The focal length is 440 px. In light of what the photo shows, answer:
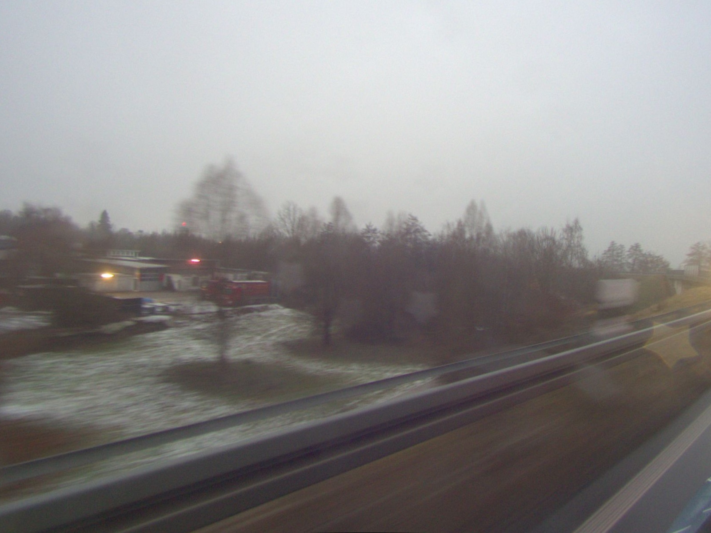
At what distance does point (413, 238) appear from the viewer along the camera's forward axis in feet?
171

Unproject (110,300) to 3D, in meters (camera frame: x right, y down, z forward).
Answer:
(-24.98, 3.33, 45.84)

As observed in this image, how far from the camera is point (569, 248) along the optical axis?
52.5 meters

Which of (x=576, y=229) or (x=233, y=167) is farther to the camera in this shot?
(x=576, y=229)

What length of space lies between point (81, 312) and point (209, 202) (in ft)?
58.7

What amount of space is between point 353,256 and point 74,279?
2590 cm

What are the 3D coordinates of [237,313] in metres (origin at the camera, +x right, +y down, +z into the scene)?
(-9.23, 3.58, 34.99)

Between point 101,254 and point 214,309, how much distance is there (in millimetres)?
15452

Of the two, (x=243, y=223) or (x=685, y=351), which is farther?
(x=243, y=223)

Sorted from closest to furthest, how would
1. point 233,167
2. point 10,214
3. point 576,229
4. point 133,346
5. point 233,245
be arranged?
point 10,214 < point 233,245 < point 233,167 < point 133,346 < point 576,229

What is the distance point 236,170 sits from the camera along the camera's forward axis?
113ft

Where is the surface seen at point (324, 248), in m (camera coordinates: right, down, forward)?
(-3.19, -1.83, 45.43)

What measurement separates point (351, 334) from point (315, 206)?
14660 millimetres

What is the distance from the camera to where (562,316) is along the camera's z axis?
2339 cm

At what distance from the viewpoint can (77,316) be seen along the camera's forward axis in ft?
138

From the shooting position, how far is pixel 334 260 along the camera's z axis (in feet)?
143

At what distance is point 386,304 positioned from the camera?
175 feet

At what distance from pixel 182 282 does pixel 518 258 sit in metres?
43.9

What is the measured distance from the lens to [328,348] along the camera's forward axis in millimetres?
46102

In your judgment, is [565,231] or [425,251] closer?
[565,231]

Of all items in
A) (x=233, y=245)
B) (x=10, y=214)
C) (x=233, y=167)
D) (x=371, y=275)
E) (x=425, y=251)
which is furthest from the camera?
(x=425, y=251)

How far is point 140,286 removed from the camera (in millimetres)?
75788

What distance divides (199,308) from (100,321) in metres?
15.6
